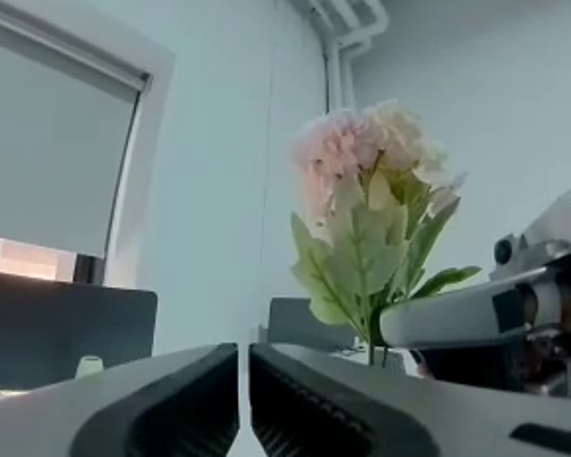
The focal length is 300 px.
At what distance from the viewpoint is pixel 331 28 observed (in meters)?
1.74

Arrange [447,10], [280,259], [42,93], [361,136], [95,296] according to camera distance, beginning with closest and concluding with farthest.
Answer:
[361,136], [95,296], [42,93], [280,259], [447,10]

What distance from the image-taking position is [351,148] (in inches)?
6.53

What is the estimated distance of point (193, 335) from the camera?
845mm

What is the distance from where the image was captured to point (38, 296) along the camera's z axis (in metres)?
0.45

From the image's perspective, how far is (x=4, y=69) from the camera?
551 millimetres

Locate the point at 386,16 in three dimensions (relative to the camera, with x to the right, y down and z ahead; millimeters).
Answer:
(700, -1351, 1643)

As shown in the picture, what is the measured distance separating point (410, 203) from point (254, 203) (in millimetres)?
967

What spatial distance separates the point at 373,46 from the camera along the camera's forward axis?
1921mm

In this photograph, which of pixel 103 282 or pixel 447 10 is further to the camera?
pixel 447 10

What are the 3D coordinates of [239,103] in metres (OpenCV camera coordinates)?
(-0.174, -0.491, 1.090)

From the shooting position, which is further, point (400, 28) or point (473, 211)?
point (400, 28)

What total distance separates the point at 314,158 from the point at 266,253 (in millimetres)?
991

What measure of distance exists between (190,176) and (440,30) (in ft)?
6.32

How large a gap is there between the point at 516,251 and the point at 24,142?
1011 millimetres

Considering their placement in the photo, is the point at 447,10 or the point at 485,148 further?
the point at 447,10

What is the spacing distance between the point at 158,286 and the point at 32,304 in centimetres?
34.1

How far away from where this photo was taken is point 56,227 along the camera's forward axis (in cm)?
69.4

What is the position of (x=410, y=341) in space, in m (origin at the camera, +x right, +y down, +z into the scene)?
(0.065, 0.058, 0.147)

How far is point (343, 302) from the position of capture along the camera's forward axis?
0.17m

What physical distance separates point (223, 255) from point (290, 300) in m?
0.29

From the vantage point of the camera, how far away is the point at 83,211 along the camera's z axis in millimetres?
764

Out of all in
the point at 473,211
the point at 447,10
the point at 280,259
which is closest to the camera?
the point at 280,259
